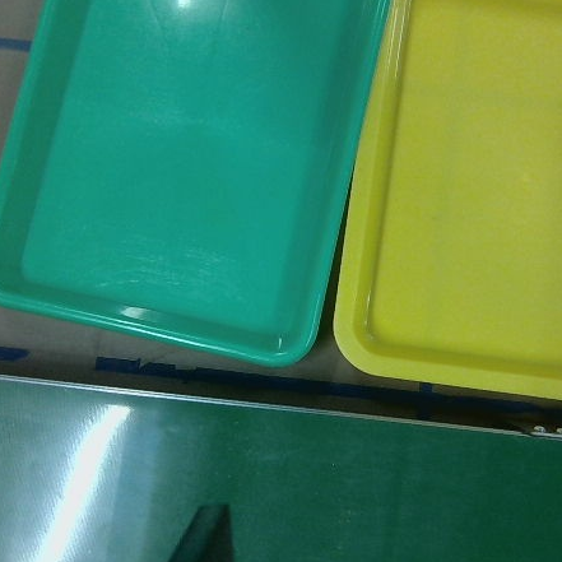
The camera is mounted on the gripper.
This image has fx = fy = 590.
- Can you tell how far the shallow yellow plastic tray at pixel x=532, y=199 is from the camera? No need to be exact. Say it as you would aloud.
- Four hundred fifty-five millimetres.
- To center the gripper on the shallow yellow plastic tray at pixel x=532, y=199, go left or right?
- Right.
